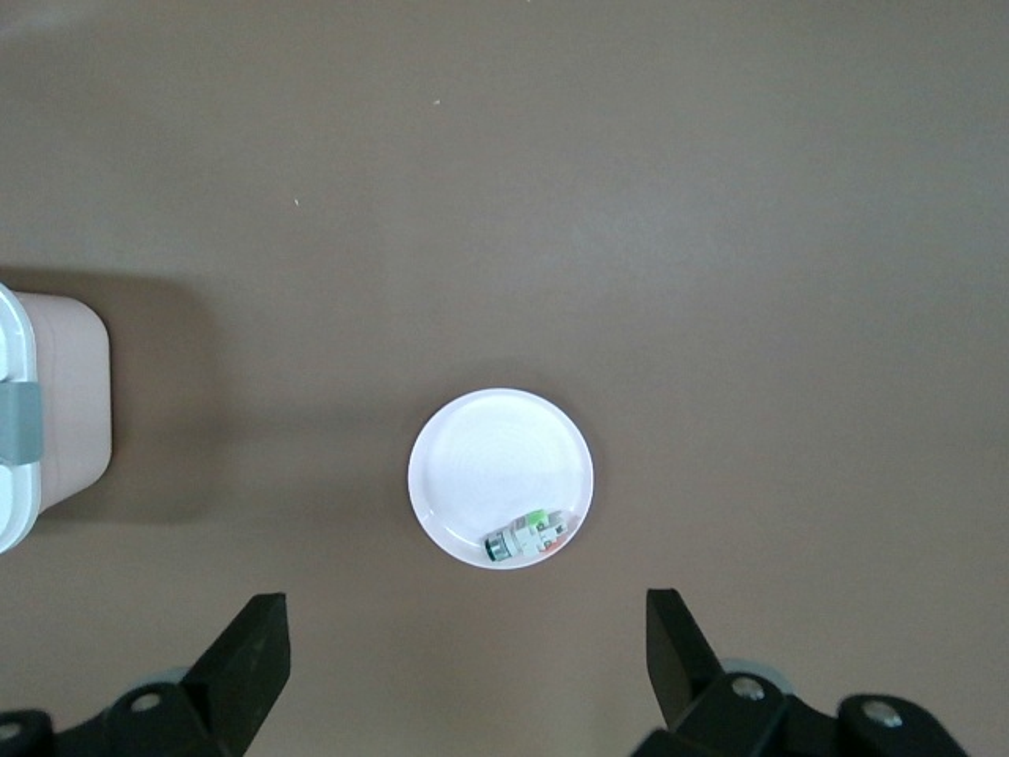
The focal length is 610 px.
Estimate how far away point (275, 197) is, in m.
0.597
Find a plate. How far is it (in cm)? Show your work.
Position in the image: (498, 456)
Edges: (409, 478), (591, 478)
Apparent size = 591 − 409 = 182 px
Real size ≈ 18.3 cm
Depth = focal length × real size / apparent size = 610 × 18.3 / 182 = 61.3 cm
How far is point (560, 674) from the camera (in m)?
0.646
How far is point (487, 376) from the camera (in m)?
0.613
